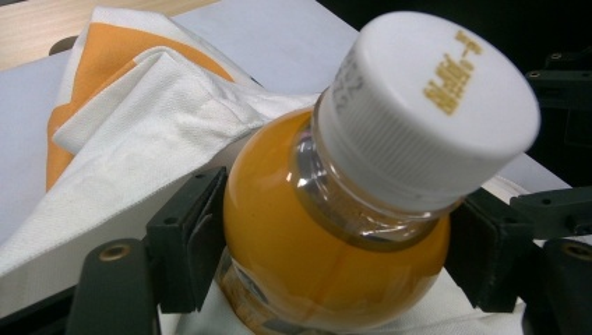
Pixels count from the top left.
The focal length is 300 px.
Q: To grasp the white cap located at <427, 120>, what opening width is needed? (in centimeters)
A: 2.3 centimeters
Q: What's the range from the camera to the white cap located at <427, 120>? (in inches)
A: About 1.5 inches from the camera.
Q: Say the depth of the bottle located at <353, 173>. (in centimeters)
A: Close to 4.3 centimeters.
